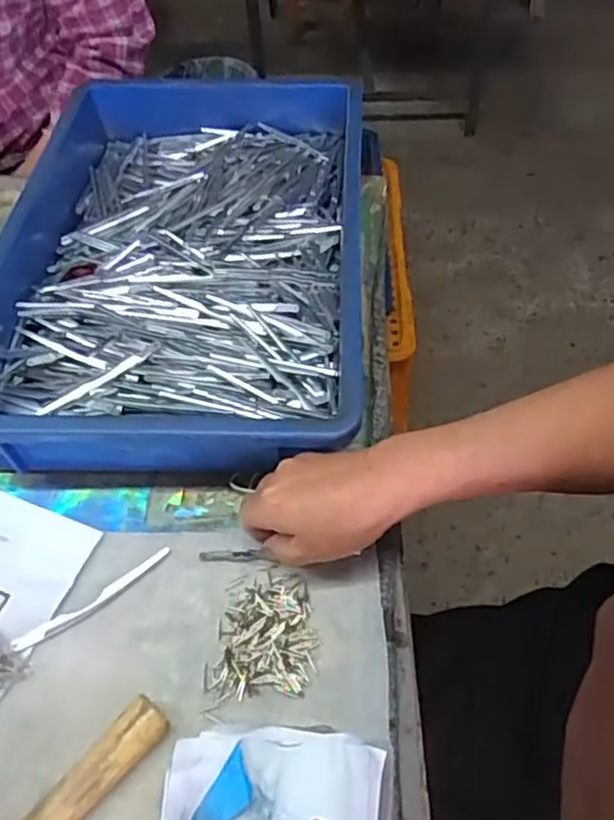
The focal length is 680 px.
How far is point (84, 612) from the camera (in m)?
0.426
